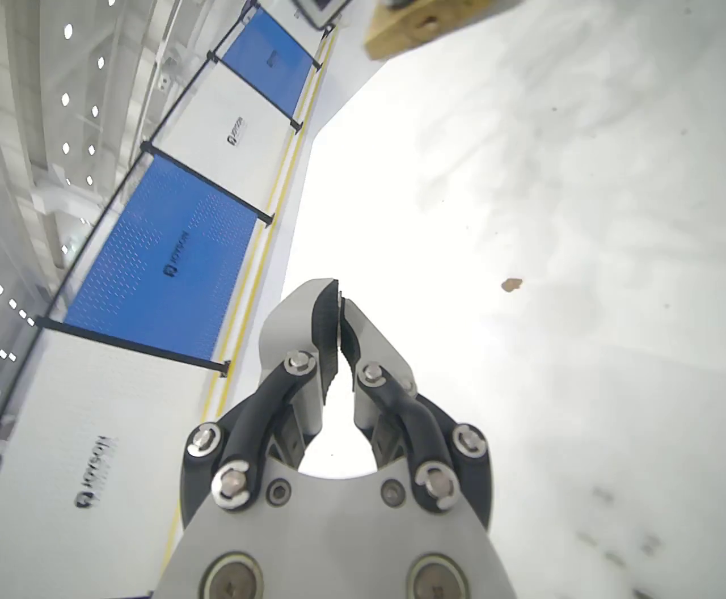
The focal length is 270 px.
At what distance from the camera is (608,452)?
5.16 inches

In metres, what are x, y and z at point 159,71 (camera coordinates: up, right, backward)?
(3.233, -2.570, -3.493)

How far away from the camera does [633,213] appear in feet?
0.524

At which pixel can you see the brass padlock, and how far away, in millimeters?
[430,23], 83 millimeters

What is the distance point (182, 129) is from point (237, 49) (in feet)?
4.627

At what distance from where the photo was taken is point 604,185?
0.177 metres

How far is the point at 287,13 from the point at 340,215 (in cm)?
483.7

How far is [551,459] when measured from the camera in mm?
148

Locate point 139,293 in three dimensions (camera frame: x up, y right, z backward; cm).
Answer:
(6.4, -138.1, -178.8)

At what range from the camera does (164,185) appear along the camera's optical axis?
2038mm

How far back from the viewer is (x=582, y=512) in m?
0.129

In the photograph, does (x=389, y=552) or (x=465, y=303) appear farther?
(x=465, y=303)

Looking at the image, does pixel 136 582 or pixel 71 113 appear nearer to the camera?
pixel 136 582

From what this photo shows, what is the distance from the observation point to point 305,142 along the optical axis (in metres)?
2.845

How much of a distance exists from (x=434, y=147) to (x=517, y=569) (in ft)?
1.275

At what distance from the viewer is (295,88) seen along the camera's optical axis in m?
3.271

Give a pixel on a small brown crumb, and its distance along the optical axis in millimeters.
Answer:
(512, 285), 202 millimeters

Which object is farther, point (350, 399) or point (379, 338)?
point (350, 399)

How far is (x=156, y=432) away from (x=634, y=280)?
7.495 feet
